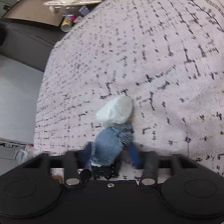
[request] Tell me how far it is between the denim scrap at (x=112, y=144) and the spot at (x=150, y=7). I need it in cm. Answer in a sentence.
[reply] The 3D distance between the denim scrap at (x=112, y=144) and the spot at (x=150, y=7) comes to 27.7cm.
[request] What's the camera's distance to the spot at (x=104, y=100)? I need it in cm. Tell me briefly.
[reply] The depth of the spot at (x=104, y=100) is 22.2cm.
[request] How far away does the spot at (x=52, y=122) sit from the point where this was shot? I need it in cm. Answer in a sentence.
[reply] Judging by eye, the spot at (x=52, y=122) is 35.5cm from the camera.
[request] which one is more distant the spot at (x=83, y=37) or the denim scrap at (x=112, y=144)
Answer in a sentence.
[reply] Looking at the spot at (x=83, y=37) and the denim scrap at (x=112, y=144), the one further back is the spot at (x=83, y=37).
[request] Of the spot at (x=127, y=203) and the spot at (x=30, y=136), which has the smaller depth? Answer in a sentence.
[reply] Measured from the camera, the closer of the spot at (x=127, y=203) and the spot at (x=30, y=136) is the spot at (x=127, y=203).
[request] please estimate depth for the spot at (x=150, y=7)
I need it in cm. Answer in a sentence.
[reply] The estimated depth of the spot at (x=150, y=7) from the camera is 19.6cm.
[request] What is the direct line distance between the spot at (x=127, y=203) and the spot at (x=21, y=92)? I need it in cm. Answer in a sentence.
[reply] The segment joining the spot at (x=127, y=203) and the spot at (x=21, y=92) has a length of 159.7cm.
